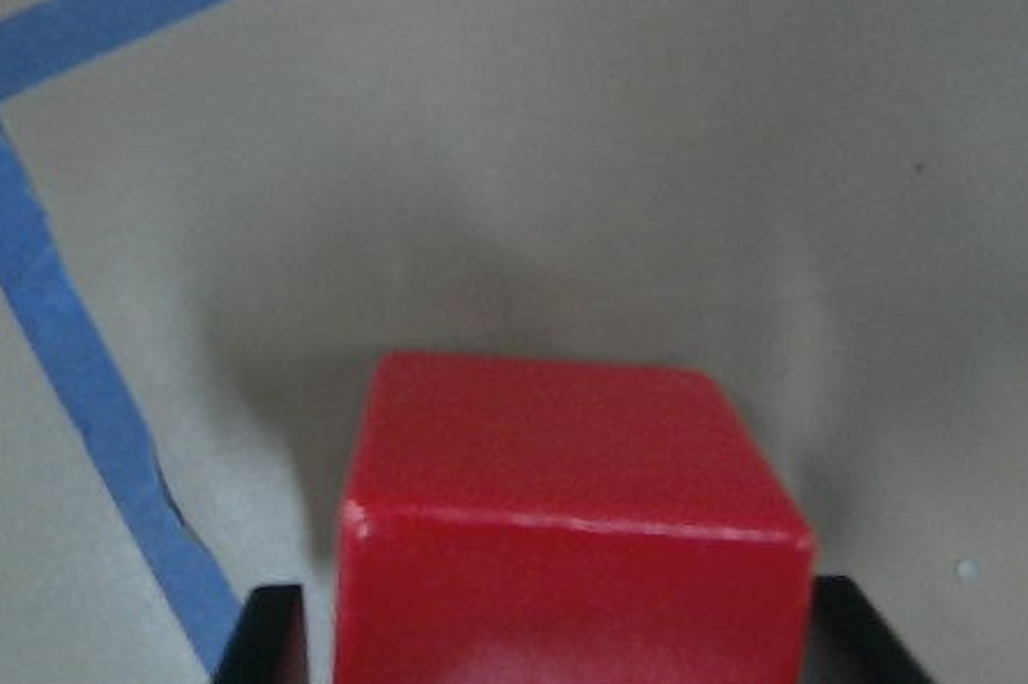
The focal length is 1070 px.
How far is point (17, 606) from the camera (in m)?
0.165
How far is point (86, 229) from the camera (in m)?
0.152
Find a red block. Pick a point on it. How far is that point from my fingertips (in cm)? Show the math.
Where the fingertips would meet: at (546, 625), depth ≈ 16.0 cm
Red block: at (572, 597), depth ≈ 11.1 cm
Forward = object depth − fingertip depth = 11.1 − 16.0 = -4.9 cm
Right of the fingertips ≈ -0.1 cm
Down from the fingertips ≈ -2.1 cm
Straight-line distance = √(forward² + right² + down²) = √((-4.9)² + (-0.1)² + (-2.1)²) = 5.3 cm
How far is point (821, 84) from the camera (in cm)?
14.8
